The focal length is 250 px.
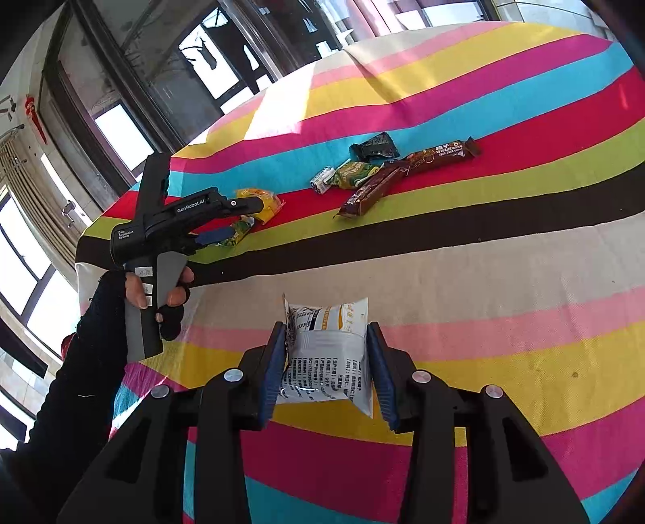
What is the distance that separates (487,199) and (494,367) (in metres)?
0.14

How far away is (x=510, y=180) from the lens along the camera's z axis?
0.17m

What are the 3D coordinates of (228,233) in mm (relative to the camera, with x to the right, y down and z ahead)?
(-134, -49, 330)

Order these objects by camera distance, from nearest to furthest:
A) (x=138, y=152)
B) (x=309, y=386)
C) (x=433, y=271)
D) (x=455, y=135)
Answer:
1. (x=309, y=386)
2. (x=433, y=271)
3. (x=455, y=135)
4. (x=138, y=152)

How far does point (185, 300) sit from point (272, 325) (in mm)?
107

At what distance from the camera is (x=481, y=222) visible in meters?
0.16

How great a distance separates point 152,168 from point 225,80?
2.79 meters

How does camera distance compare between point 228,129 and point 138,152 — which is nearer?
point 228,129

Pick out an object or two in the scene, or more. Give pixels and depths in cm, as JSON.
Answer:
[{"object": "striped tablecloth", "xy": [504, 257], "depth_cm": 13.3}, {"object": "white snack packet", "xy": [326, 354], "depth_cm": 10.5}]

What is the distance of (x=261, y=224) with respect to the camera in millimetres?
338

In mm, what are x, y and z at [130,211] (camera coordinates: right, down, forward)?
(-316, -92, 306)

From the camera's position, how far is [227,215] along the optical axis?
0.24 m

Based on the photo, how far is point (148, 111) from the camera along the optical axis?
0.63 m

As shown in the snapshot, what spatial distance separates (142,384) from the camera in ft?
0.73

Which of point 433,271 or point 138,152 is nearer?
point 433,271

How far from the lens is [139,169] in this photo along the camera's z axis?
218.4 centimetres

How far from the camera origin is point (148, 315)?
0.20 m

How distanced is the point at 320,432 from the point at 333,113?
1.189ft
